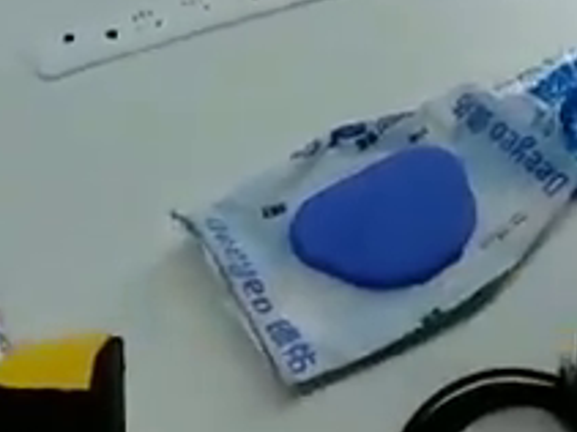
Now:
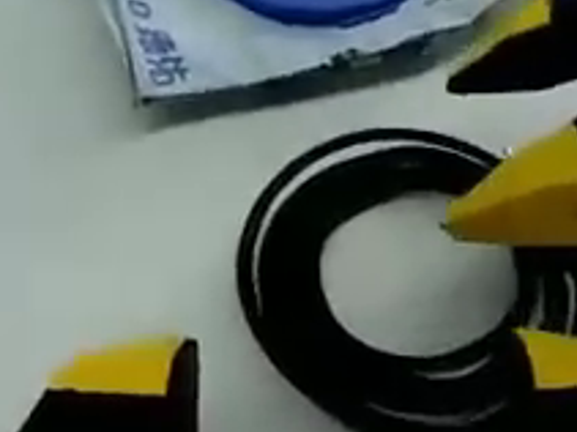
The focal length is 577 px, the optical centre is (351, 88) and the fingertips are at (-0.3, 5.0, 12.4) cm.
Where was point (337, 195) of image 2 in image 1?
[446, 421]
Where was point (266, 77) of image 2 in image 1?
[376, 348]
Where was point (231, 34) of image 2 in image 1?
[338, 310]
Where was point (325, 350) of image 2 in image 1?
out of view
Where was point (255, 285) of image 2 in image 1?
out of view
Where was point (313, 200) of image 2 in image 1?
[428, 430]
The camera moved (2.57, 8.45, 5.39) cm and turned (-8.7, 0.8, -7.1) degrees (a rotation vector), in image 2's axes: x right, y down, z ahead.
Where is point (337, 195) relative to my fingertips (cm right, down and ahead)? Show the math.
Match in image 1: (446, 421)
Lens distortion: too large to triangulate
Depth by eye ≈ 18.9 cm
Right of the camera = (x - centre x) · depth / focal length = (337 - 351) · 18.9 / 577 = -0.5 cm
Down from the camera = (y - centre y) · depth / focal length = (195 - 88) · 18.9 / 577 = 3.5 cm
Offset = (right, down, depth) - fingertips = (-0.5, 3.5, 18.9) - (-0.3, 5.0, 12.4) = (-0.2, -1.5, 6.5) cm
Between the fingers? no
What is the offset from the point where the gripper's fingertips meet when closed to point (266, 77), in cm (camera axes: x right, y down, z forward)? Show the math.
Match in image 1: (376, 348)
Lens distortion: too large to triangulate
Depth by eye ≈ 20.4 cm
Right of the camera = (x - centre x) · depth / focal length = (266 - 351) · 20.4 / 577 = -3.0 cm
Down from the camera = (y - centre y) · depth / focal length = (77 - 88) · 20.4 / 577 = -0.4 cm
Offset = (right, down, depth) - fingertips = (-3.0, -0.4, 20.4) - (-0.3, 5.0, 12.4) = (-2.7, -5.4, 8.0) cm
Between the fingers? no
